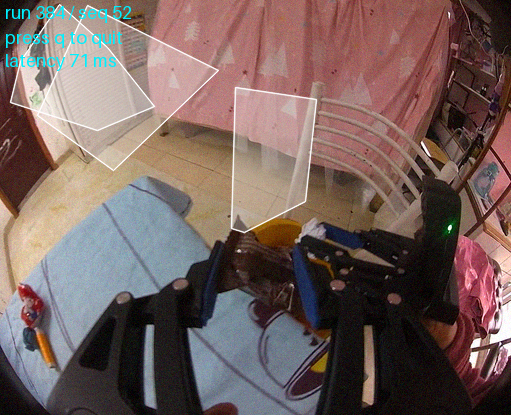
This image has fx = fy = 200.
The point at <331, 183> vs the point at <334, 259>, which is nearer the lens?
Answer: The point at <334, 259>.
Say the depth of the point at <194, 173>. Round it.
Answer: Roughly 5 ft.
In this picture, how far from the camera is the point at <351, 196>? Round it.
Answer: Roughly 4 ft.
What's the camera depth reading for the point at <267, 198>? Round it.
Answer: Roughly 4 ft.
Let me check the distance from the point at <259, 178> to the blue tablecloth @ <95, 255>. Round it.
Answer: Roughly 4 ft.
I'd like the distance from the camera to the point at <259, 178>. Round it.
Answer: Roughly 5 ft.
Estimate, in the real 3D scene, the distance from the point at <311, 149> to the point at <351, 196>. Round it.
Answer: Roughly 3 ft.
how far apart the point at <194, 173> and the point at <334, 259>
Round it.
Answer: Roughly 4 ft.
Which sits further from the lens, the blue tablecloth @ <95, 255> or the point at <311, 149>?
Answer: The point at <311, 149>.
